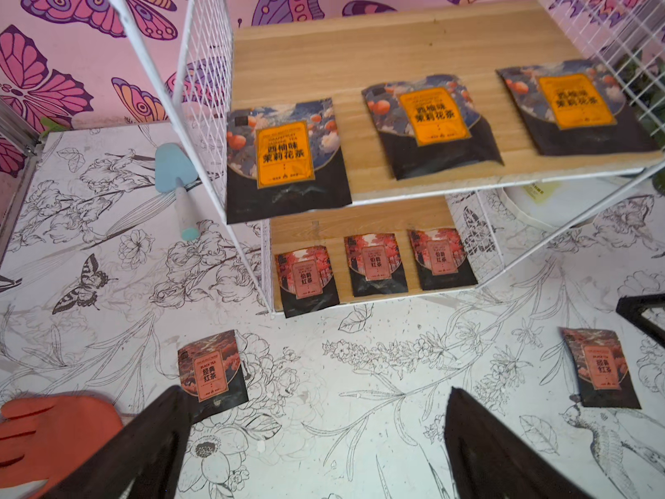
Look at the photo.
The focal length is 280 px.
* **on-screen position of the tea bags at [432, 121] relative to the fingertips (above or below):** Above.
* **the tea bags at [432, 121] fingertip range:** 18.7 cm.
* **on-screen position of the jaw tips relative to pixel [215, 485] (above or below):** Above.
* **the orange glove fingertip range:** 42.6 cm.
